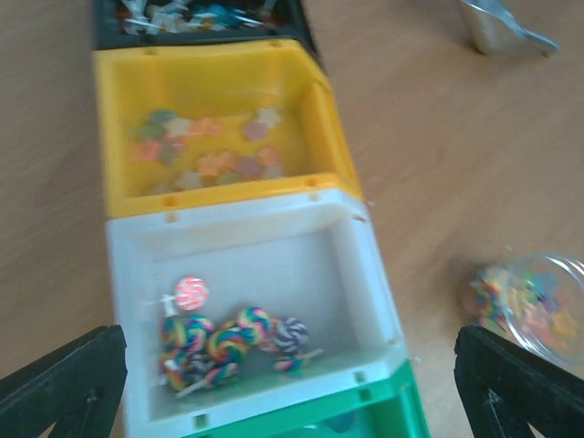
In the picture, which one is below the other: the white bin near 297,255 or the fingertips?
the fingertips
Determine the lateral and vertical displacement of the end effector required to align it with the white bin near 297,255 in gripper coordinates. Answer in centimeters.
0.5 cm to the right and 7.9 cm down
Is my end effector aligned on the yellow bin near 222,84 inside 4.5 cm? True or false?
false
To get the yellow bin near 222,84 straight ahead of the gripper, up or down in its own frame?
up
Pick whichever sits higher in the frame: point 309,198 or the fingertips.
point 309,198
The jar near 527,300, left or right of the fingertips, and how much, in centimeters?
18.4 cm to the right
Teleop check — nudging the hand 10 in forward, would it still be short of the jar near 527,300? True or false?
false
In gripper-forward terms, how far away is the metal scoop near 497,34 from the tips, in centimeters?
36.8 cm
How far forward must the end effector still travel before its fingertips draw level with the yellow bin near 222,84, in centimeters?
22.9 cm
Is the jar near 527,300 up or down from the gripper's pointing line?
down
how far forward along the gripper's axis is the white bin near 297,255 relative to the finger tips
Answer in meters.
0.183 m
